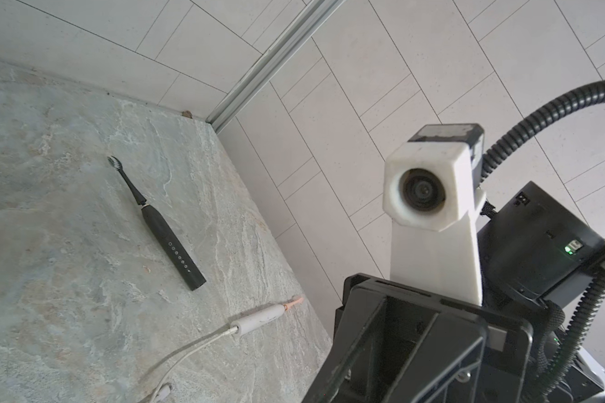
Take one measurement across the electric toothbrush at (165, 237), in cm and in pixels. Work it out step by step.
Actual size ≈ 22.2 cm
Edge pixels: (111, 156), (199, 286)
Apparent size = √((199 - 111)² + (286 - 156)²) = 157 px
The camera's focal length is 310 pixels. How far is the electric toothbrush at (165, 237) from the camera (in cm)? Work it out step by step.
Depth = focal length · actual size / apparent size = 310 · 22.2 / 157 = 43.8 cm
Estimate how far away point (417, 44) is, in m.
0.592
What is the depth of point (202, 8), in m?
0.499
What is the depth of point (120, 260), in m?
0.387
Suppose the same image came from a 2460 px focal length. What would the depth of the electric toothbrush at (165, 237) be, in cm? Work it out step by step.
Depth = focal length · actual size / apparent size = 2460 · 22.2 / 157 = 347.8 cm
